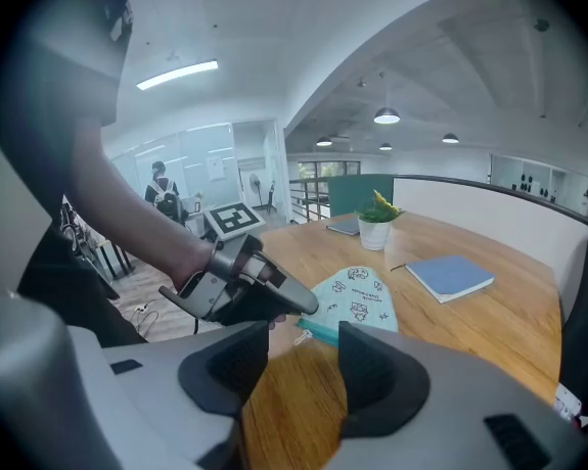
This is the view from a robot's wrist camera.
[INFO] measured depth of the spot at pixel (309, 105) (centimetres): 201.8
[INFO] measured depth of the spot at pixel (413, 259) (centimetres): 37.1
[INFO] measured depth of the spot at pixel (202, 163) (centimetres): 273.9
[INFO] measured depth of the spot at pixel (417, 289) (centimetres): 26.5
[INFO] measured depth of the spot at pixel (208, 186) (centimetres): 286.9
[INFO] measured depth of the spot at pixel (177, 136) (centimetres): 241.9
